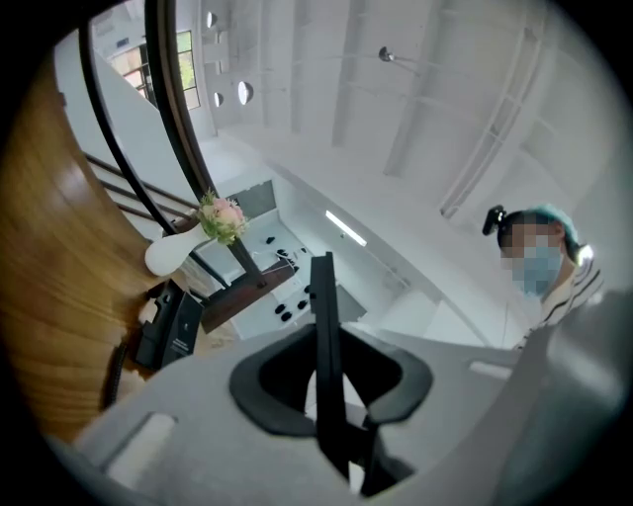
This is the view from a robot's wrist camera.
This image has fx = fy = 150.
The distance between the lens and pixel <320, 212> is 4.767 m.
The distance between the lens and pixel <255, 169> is 3.098 m.
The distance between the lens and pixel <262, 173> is 3.287 m.
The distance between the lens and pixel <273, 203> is 4.153 m.
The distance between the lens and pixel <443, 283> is 1.368 m.
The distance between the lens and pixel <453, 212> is 1.925 m.
